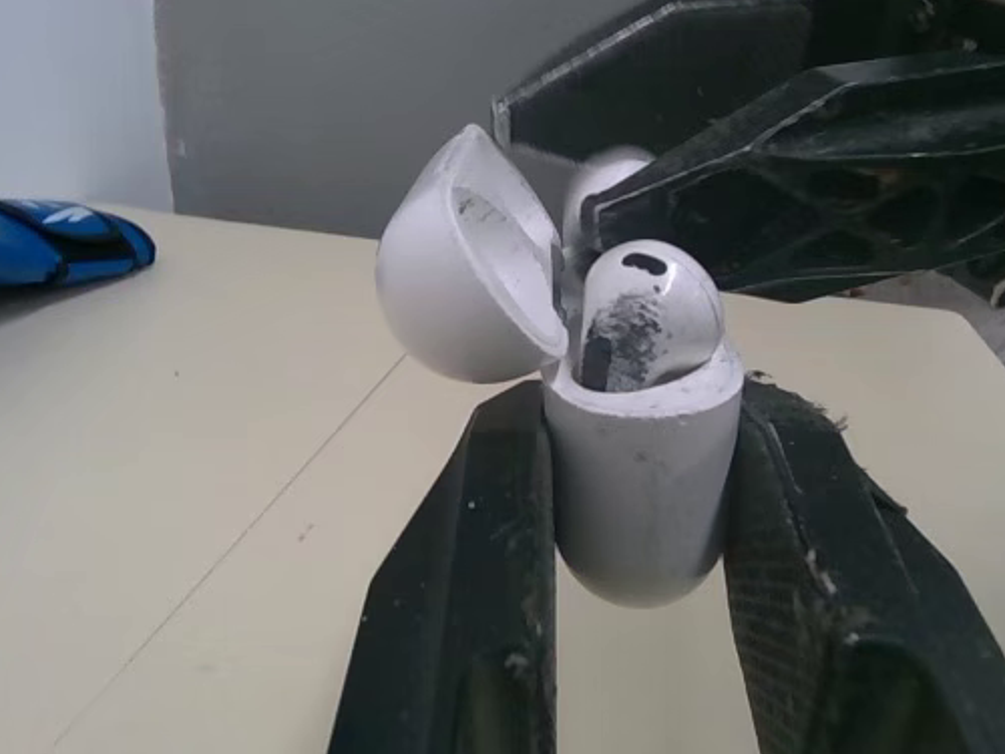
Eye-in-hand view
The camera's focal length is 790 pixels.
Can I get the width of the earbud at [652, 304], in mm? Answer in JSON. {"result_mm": 13}
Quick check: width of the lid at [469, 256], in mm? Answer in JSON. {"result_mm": 20}
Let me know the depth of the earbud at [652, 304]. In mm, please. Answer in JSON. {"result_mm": 74}
